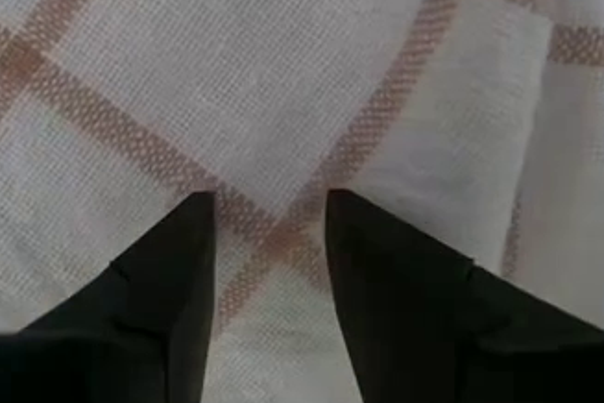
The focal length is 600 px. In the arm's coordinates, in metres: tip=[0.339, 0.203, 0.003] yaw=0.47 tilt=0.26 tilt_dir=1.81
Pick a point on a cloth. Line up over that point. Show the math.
Cloth: at (272, 233)
Spot straight below the gripper: (277, 221)
Error right in the picture: about 0.000 m
Error up in the picture: about -0.002 m
Picture right, in the arm's axes = (cos(yaw), sin(yaw)) = (cos(0.47), sin(0.47)) = (0.892, 0.453)
Picture up, in the arm's axes = (-sin(yaw), cos(yaw)) = (-0.453, 0.892)
Move = error right * picture right + error up * picture up = 0.000 * (0.892, 0.453) + (-0.002) * (-0.453, 0.892) = (0.001, -0.002) m
Target = tip + move = (0.339, 0.203) + (0.001, -0.002) = (0.340, 0.201) m
Length of the move = sqrt(0.001^2 + (-0.002)^2) = 0.002 m
Lined up before moving (within 0.02 m)? 0.002 < 0.02, so yes
